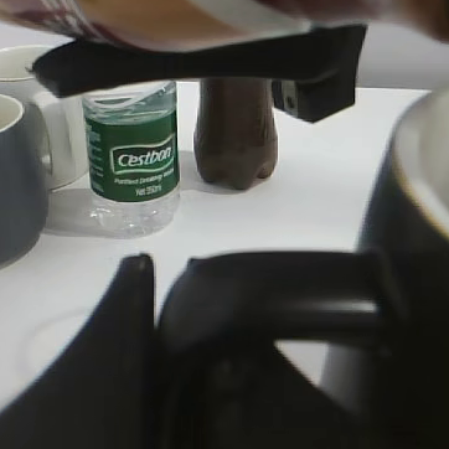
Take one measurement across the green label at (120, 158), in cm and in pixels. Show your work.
Physical size ~ 5.4 cm
Endpoints: (90, 161), (176, 154)
Size in pixels = sqrt((176 - 90)**2 + (161 - 154)**2) = 86 px
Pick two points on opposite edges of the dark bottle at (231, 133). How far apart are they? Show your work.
Physical size ~ 5.6 cm
Endpoints: (195, 133), (275, 133)
Size in pixels = 275 - 195 = 80 px
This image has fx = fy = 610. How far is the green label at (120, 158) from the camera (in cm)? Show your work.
Depth = focal length * physical size / size in pixels = 610 * 5.4 / 86 = 38.3 cm
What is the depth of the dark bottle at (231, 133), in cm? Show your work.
Depth = focal length * physical size / size in pixels = 610 * 5.6 / 80 = 42.7 cm
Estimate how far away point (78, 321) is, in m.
0.319
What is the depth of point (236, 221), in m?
0.399
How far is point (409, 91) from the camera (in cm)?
59.9
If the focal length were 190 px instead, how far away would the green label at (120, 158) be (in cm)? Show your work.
Depth = focal length * physical size / size in pixels = 190 * 5.4 / 86 = 11.9 cm
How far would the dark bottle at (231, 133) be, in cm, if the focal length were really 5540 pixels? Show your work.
Depth = focal length * physical size / size in pixels = 5540 * 5.6 / 80 = 387.8 cm
